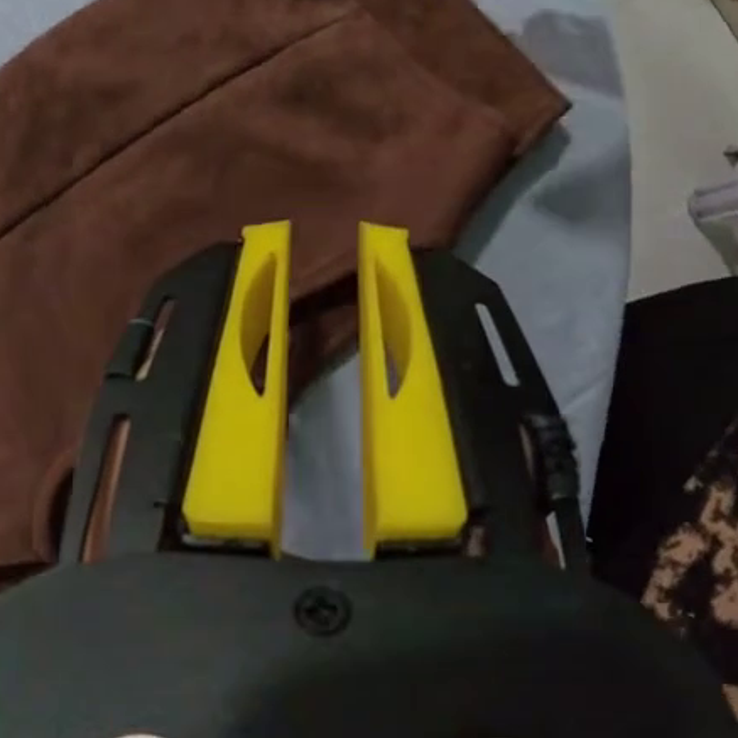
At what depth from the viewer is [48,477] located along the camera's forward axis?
0.241 metres

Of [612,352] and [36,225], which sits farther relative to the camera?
[612,352]

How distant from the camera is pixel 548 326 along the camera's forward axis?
1.099 ft

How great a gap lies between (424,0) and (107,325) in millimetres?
324

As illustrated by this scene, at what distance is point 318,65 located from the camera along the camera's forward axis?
26.8cm

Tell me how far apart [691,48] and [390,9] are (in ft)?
8.254

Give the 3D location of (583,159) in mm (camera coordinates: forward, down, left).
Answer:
(334, -156, -176)

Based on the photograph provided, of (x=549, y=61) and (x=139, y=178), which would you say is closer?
(x=139, y=178)

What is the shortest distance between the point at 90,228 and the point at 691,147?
237.8cm

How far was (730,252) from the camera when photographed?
70.64 inches

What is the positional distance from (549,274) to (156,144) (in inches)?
11.28

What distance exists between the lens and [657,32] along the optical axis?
1669mm

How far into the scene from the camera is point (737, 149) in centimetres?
175.5

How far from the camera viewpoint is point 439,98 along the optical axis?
289 mm

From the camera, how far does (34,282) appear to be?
244 millimetres

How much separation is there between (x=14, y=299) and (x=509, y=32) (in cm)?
41.9

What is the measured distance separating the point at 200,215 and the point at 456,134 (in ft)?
0.576

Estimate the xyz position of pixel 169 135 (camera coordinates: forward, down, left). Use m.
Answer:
(0.252, -0.140, 0.124)

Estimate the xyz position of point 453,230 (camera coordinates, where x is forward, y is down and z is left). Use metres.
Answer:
(0.284, -0.083, -0.053)

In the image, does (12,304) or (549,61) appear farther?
(549,61)

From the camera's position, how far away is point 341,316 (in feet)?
0.962
